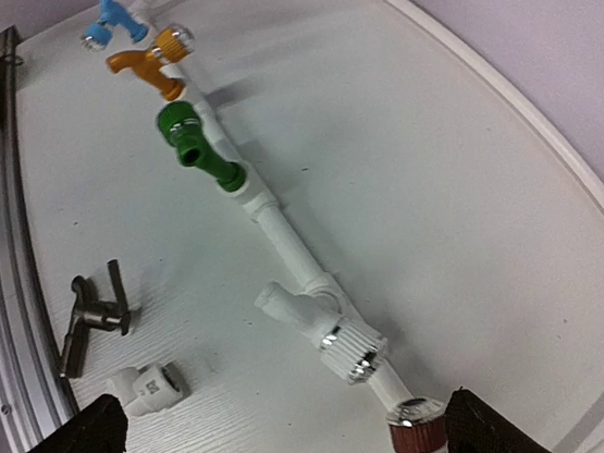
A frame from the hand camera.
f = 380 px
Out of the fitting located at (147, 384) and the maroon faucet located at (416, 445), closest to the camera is the maroon faucet.
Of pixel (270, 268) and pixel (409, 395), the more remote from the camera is pixel (270, 268).
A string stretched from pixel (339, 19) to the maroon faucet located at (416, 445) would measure 23.8 inches.
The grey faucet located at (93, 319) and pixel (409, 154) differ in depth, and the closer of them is the grey faucet located at (93, 319).
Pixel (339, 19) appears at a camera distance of 22.1 inches.
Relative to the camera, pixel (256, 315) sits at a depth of 13.9 inches.
